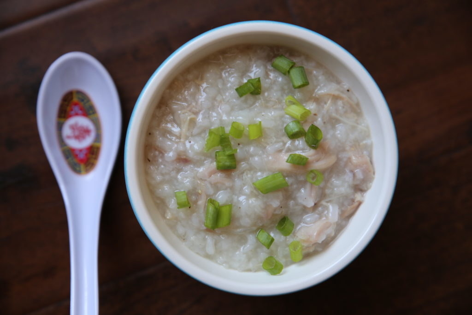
how far away is the white ceramic bowl at [356, 222] from the camera in this shot 24.8 cm from the camera.
I need to know: is the bowl rim at [366, 234] over 11 cm from the camera? Yep
Tell me the distance from the viewpoint to the spot at pixel [76, 163]. The camera is 29.1 cm from the spot at pixel [76, 163].
What's the distance from my viewpoint to the blue rim of bowl at [290, 25]? The blue rim of bowl at [290, 25] sits about 23.5 cm away.
camera to the chopped green onion at [271, 183] distance pls Roughly 23.9 cm from the viewpoint.
